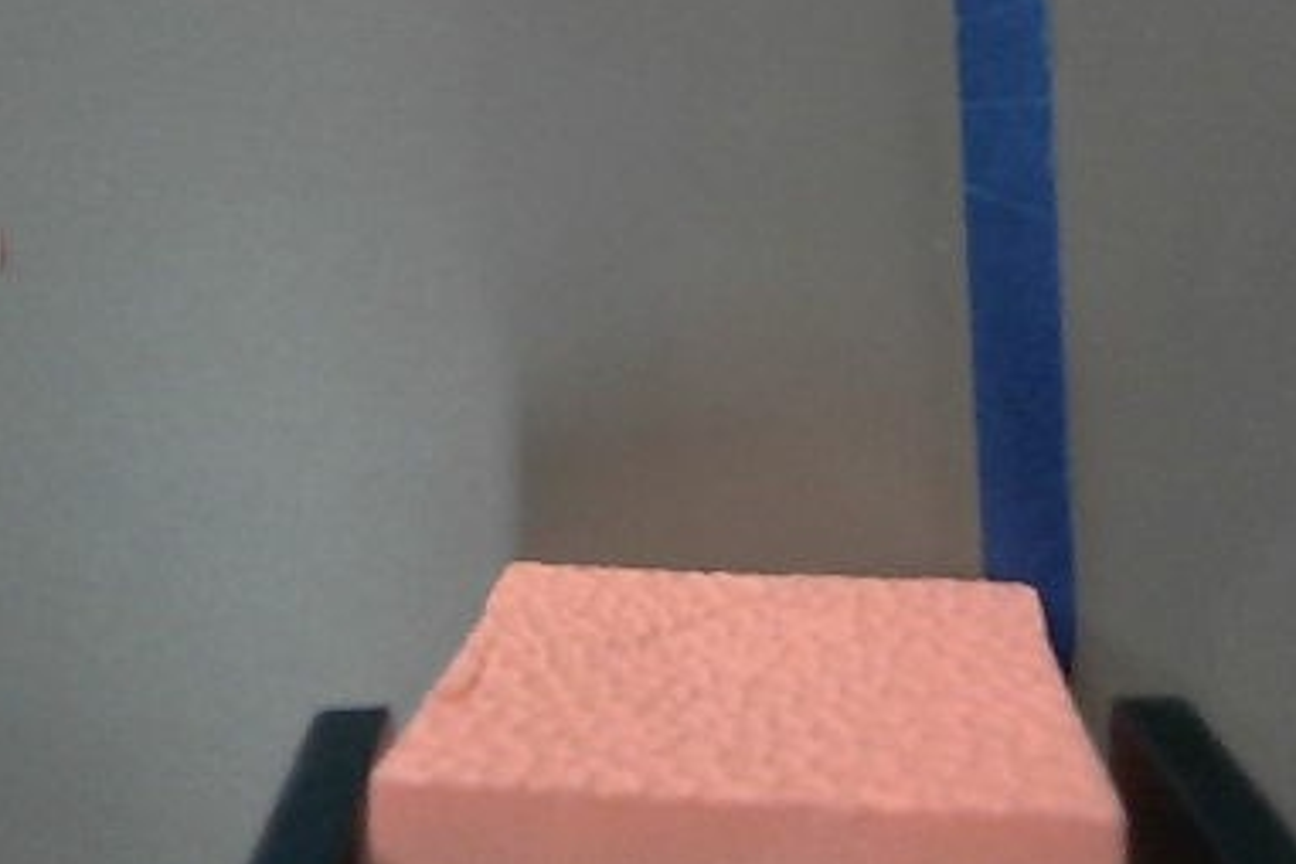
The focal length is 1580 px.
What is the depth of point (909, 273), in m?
0.18
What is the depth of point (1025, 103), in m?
0.17
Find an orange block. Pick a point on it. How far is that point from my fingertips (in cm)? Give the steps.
Where the fingertips would meet: pixel (747, 774), depth ≈ 16.0 cm
Orange block: pixel (678, 794), depth ≈ 12.2 cm
Ahead = object depth - fingertip depth = 12.2 - 16.0 = -3.8 cm
Right of the fingertips ≈ -0.8 cm
Down from the fingertips ≈ -1.2 cm
Total distance = √(ahead² + right² + down²) = √((-3.8)² + (-0.8)² + (-1.2)²) = 4.1 cm
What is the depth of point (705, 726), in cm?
13.5
